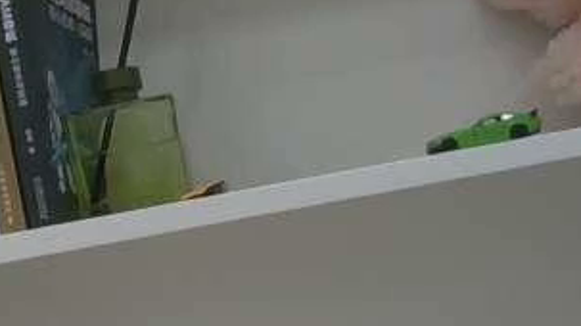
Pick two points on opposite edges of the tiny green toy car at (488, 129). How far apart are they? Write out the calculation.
True size: about 7.8 cm
Edge pixels: (430, 141), (539, 119)
Apparent size = sqrt((539 - 430)^2 + (141 - 119)^2) = 111 px
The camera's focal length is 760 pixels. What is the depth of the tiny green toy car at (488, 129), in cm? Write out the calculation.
Depth = focal length * true size / apparent size = 760 * 7.8 / 111 = 53.4 cm
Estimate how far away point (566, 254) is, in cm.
71.7
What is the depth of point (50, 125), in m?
0.554
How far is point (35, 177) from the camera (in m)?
0.538
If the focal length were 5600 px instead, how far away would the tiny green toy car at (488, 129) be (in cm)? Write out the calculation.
Depth = focal length * true size / apparent size = 5600 * 7.8 / 111 = 393.5 cm
